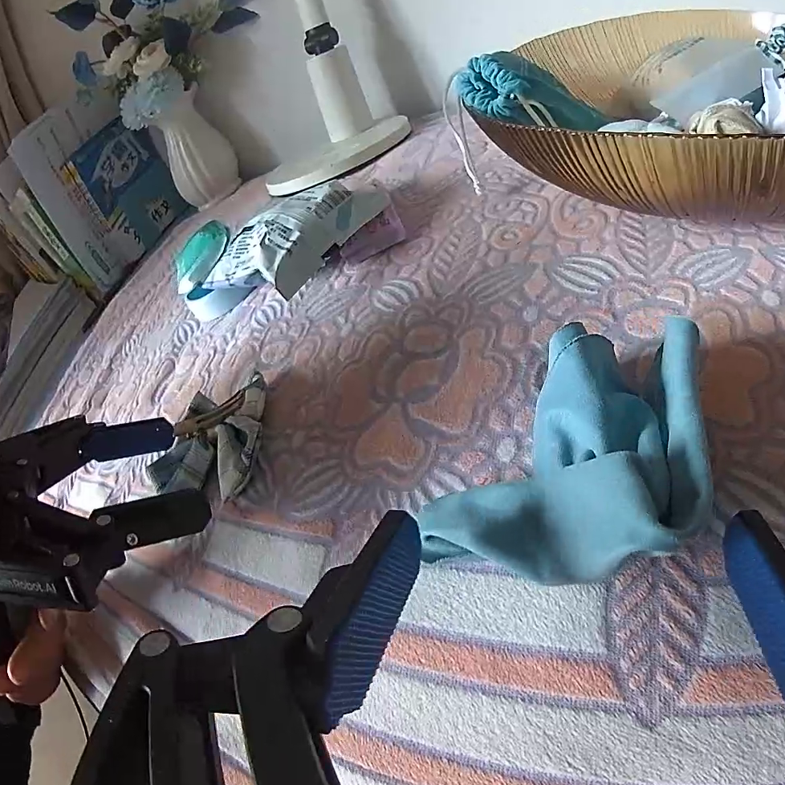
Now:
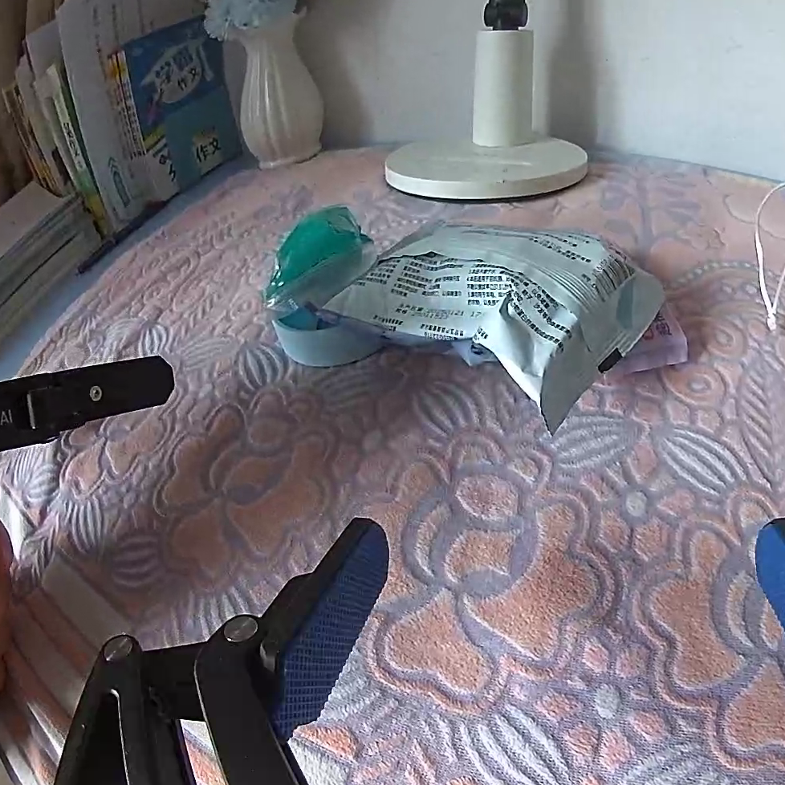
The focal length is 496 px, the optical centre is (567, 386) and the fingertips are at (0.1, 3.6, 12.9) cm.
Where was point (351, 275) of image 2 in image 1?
[214, 258]
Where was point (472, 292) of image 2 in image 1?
[255, 240]
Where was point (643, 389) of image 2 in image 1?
[375, 265]
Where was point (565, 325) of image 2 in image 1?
[293, 239]
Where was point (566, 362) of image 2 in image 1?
[296, 260]
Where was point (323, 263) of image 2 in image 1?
[200, 257]
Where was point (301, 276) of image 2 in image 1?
[190, 269]
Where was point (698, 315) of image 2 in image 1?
[437, 205]
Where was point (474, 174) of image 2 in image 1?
[321, 165]
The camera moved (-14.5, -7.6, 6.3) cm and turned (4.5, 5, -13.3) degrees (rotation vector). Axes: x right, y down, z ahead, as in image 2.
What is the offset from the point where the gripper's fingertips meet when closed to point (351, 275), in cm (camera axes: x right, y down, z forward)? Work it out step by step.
In image 1: (214, 258)
Lens distortion: too large to triangulate
Estimated depth ≈ 19.0 cm
Right of the camera ≈ -9.1 cm
Down from the camera ≈ -4.6 cm
From the fingertips = (right, down, depth) - fingertips = (-9.1, -4.6, 19.0) - (0.1, 3.6, 12.9) = (-9.2, -8.2, 6.1) cm
Is that point where the fingertips would close? no
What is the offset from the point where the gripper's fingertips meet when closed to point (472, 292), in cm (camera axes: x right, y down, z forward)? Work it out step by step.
In image 1: (255, 240)
Lens distortion: too large to triangulate
Estimated depth ≈ 17.0 cm
Right of the camera = (x - centre x) · depth / focal length = (472 - 567) · 17.0 / 496 = -3.3 cm
Down from the camera = (y - centre y) · depth / focal length = (292 - 386) · 17.0 / 496 = -3.2 cm
From the fingertips = (right, down, depth) - fingertips = (-3.3, -3.2, 17.0) - (0.1, 3.6, 12.9) = (-3.4, -6.8, 4.1) cm
Is that point where the fingertips would close? no
